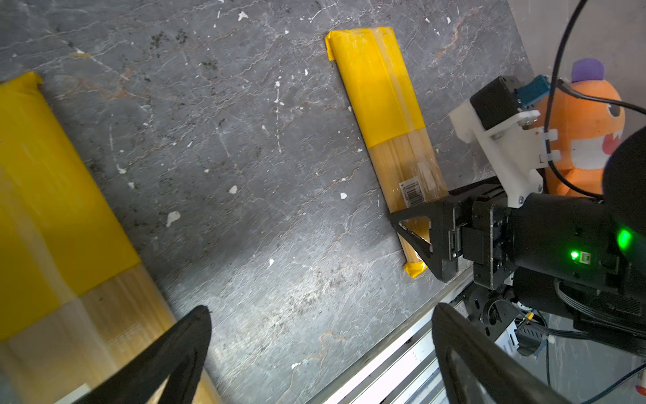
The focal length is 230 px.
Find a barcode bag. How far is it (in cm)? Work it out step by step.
Location: (364, 51)
Edges: (358, 124), (417, 103)
Size in the image = √((417 - 358)² + (124 - 103)²) = 63 px
Actual size ≈ 7.2 cm
Depth = focal length × actual size / size in the image = 230 × 7.2 / 63 = 26.3 cm
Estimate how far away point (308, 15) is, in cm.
26.2
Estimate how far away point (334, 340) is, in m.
0.225
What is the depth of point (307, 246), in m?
0.227
